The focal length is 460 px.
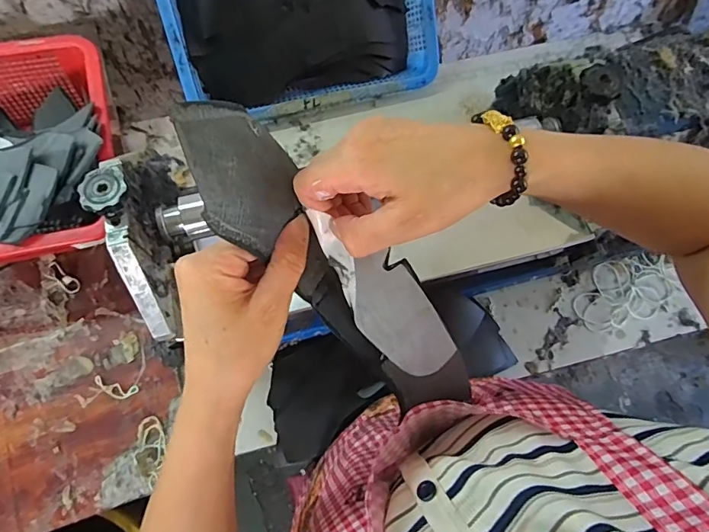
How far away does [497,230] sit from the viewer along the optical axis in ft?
1.670

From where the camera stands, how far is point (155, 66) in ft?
3.010

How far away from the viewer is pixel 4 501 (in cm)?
55.5

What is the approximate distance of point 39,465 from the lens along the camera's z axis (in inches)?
22.43

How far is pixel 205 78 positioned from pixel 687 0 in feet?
3.872

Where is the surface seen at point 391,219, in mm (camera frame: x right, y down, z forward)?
(20, -24, 246)

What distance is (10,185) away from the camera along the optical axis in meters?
0.525

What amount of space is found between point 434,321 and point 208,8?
596mm

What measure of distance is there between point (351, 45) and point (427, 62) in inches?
4.96

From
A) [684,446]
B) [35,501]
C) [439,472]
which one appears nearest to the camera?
[684,446]

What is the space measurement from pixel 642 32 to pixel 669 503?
0.873m

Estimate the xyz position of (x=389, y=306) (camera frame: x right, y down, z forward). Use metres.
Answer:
(0.024, 0.028, 0.316)

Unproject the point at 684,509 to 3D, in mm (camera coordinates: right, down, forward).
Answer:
(147, 108, 206)

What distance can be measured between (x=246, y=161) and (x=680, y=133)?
0.458 m

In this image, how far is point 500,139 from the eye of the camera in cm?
24.8

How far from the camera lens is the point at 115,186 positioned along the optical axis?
16.38 inches

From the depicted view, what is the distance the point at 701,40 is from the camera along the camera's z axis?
0.496 metres

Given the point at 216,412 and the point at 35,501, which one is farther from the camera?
the point at 35,501

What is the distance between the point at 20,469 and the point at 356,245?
0.577m

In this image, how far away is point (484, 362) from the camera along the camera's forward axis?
0.616m

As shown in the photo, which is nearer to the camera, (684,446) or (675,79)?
(684,446)

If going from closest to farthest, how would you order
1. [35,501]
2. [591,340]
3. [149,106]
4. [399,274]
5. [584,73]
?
[399,274], [584,73], [35,501], [591,340], [149,106]
